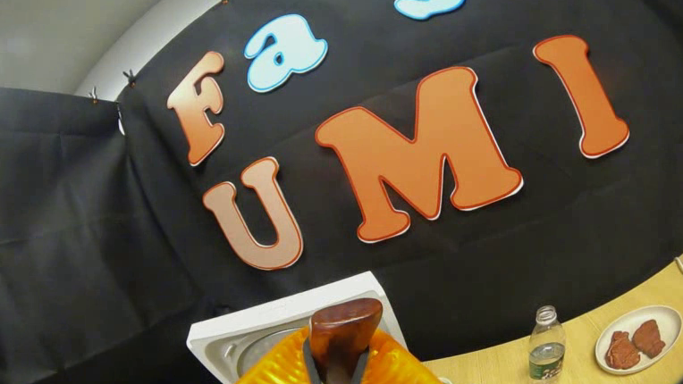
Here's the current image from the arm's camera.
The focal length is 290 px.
Answer this for the image: the spot at (559, 229) closer to the camera than the spot at (118, 54)? Return JSON.
=> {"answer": true}
How far from the camera would you say the spot at (185, 223) is (m)? Return JSON.
=> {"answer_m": 0.791}
the camera and the spot at (126, 211) less than 0.5 meters apart? Return JSON.
=> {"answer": false}
Distance, the spot at (118, 54) to the spot at (126, 211) (m)? Return JSON.
=> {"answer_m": 0.976}
Judging from the image, how far is the spot at (548, 47) from the spot at (559, 229) (m)? Return JSON.
=> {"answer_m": 0.423}
The spot at (390, 204) from the spot at (157, 356), distance (m)? Return JSON.
=> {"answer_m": 0.739}
